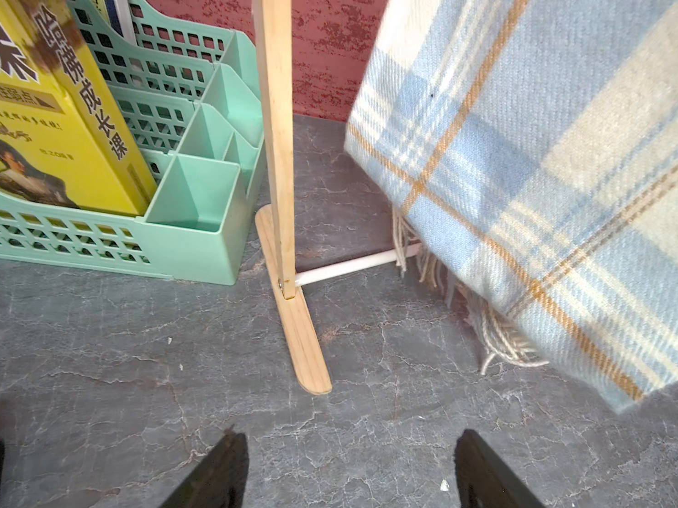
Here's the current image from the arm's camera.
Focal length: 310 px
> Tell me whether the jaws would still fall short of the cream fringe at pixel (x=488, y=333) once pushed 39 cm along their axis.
No.
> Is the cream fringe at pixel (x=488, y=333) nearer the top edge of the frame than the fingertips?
Yes.
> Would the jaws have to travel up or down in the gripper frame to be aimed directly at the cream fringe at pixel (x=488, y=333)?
Down.
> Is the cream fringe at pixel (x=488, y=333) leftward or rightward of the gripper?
Right.
